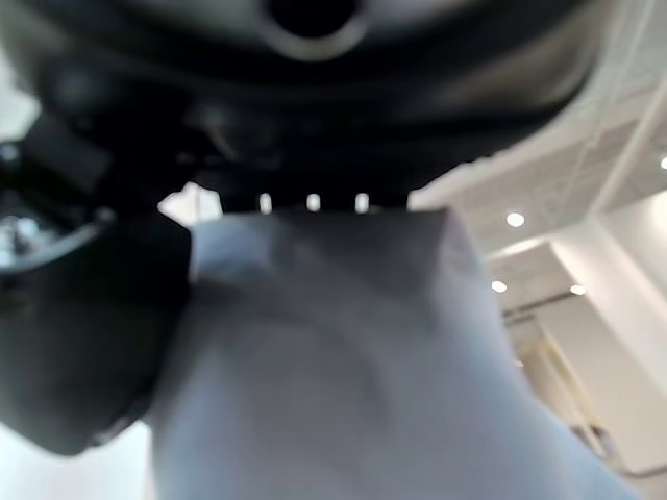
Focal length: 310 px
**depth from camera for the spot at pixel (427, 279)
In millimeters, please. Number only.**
76

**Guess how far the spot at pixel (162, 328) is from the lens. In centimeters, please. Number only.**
6.9

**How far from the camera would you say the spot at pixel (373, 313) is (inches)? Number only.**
2.8

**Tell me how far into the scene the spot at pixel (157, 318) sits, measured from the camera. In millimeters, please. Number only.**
68

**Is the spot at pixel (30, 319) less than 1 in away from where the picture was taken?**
No

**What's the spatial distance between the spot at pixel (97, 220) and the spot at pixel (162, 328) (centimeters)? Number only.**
2.6

